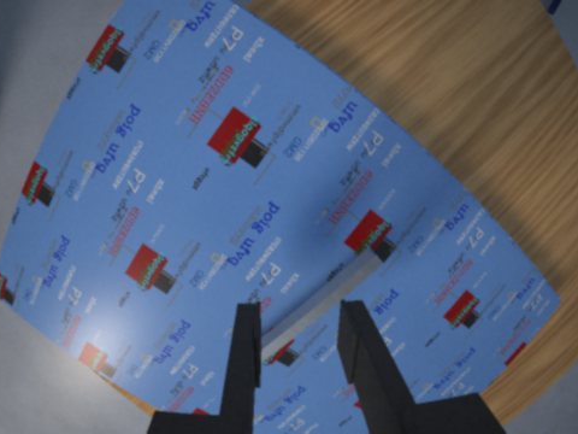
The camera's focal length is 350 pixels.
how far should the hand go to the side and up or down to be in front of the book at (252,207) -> 1.6 cm to the left and 3.5 cm up to line up with the book at (252,207).
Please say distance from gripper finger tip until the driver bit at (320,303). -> About 1.7 cm.
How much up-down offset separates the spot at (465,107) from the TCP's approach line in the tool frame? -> I'd say 7.5 cm up.
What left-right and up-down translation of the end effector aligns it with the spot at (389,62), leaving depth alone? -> About 3.6 cm to the right and 9.0 cm up.
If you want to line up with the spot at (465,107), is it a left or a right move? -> That's right.
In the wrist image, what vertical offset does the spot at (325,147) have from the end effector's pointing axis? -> Looks like 5.6 cm up.
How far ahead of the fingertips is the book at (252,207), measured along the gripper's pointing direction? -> Something like 2.1 cm.
